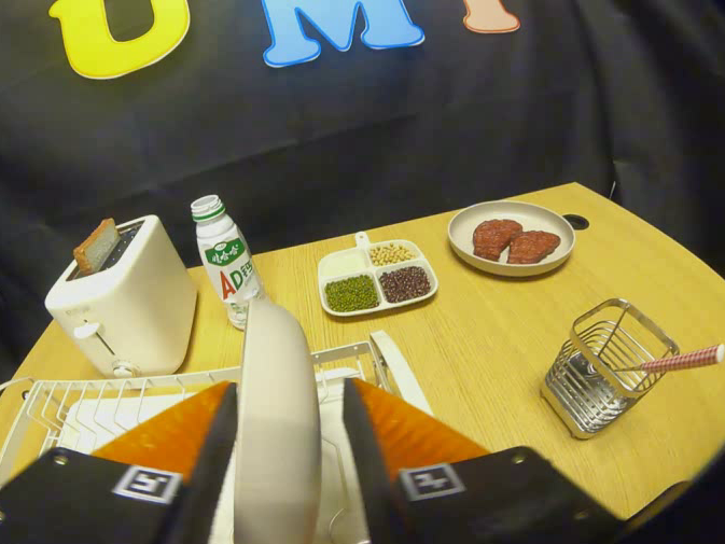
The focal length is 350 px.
The distance from the camera to the white toaster at column 125, row 303 comes out to 29.8 centimeters.
The camera sees the milk bottle at column 225, row 260 at a depth of 36.4 centimeters.
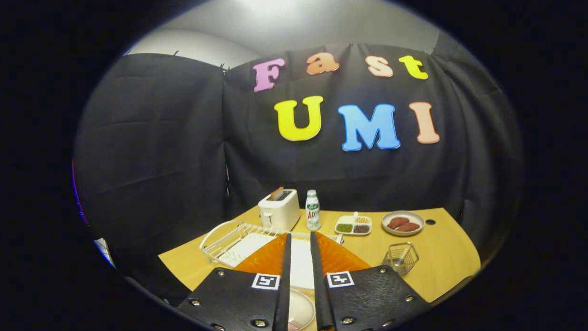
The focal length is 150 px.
The distance from the camera to the white toaster at column 278, row 211 comes out to 56.5 centimeters.
The camera sees the small bottle at column 312, row 209 at a depth of 58.3 centimeters.
